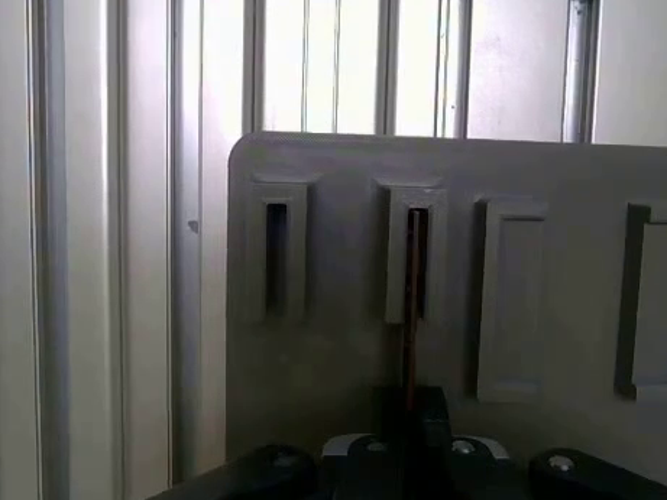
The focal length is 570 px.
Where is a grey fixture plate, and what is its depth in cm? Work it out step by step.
Pixel: (592, 325)
Edges: (520, 458), (534, 144)
Size in pixels = √((534 − 520)² + (458 − 144)²) = 314 px
Actual size ≈ 9.5 cm
Distance from the camera = focal length × actual size ÷ size in pixels = 570 × 9.5 ÷ 314 = 17.2 cm
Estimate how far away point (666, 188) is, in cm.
16.8
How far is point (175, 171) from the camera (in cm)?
16.9
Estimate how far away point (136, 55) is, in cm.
16.6
